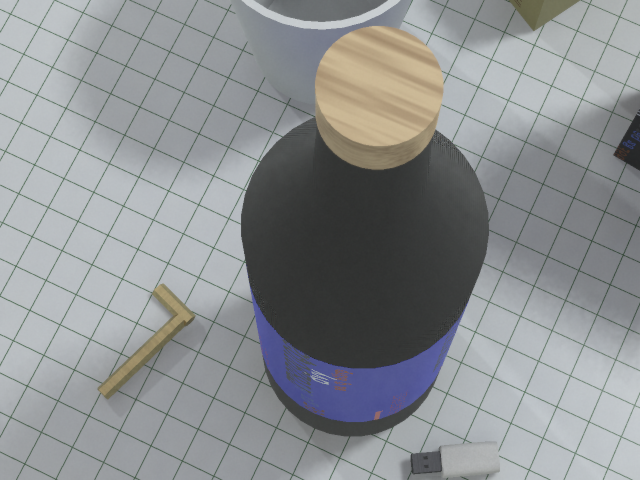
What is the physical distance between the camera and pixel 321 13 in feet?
2.236

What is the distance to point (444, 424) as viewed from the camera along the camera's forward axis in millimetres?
636

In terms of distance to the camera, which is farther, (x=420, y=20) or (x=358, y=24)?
(x=420, y=20)

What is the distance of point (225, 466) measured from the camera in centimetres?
63.1

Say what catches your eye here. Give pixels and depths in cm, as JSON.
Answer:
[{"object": "hex key", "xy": [153, 342], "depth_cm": 63.9}, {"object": "plug", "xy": [458, 460], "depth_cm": 62.1}]

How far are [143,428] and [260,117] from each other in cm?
14.6

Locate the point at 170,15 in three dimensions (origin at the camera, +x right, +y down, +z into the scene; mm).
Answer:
(-67, -101, 685)

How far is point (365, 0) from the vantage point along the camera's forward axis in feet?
2.241

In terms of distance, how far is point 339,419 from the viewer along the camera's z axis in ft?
1.946

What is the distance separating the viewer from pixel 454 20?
68.5 centimetres

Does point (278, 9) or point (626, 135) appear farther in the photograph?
point (278, 9)

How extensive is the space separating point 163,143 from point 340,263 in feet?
0.848

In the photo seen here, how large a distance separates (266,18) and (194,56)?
120 millimetres

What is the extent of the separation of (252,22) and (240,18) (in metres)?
0.020

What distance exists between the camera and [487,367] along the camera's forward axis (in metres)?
0.642

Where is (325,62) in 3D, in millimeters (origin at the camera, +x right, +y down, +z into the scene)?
(1, -42, 356)

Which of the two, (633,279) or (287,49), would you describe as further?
(633,279)

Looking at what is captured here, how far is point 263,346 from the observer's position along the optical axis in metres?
0.564
